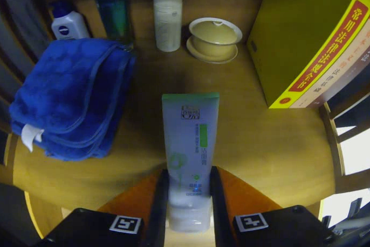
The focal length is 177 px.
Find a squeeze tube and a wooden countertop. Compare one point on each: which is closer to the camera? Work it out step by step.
Squeeze tube: pixel (189, 145), depth ~ 12.3 cm
Wooden countertop: pixel (271, 139), depth ~ 21.7 cm
Depths: 12.3 < 21.7
Closer: squeeze tube
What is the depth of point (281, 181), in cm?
18.5
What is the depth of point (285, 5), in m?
0.17
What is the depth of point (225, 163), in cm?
19.8
